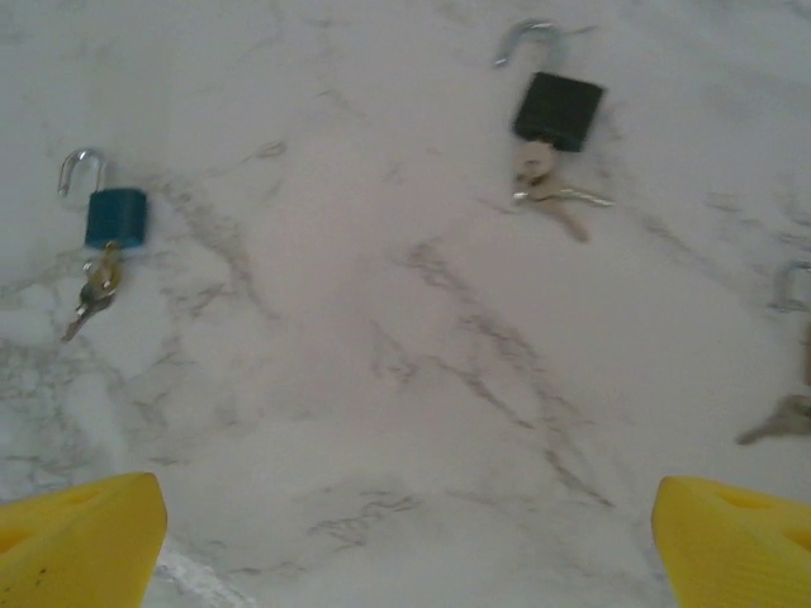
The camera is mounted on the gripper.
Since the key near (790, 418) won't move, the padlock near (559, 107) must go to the right in the image to meet it.
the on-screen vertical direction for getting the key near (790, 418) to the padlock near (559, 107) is up
